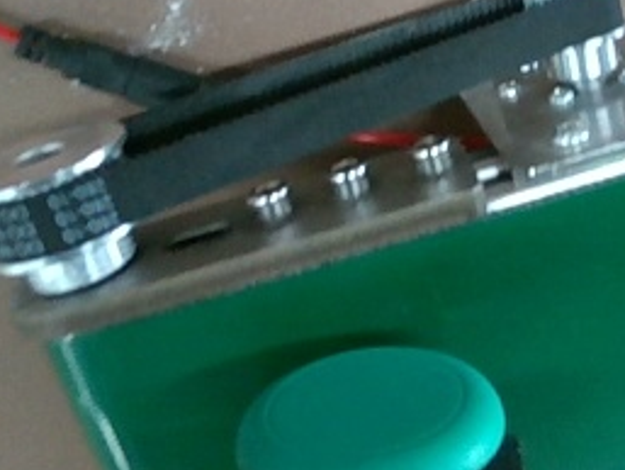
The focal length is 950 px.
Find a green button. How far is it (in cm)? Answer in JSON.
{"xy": [375, 429], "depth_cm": 13.0}
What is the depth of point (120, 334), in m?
0.155
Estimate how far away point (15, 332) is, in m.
0.224
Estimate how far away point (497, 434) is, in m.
0.133
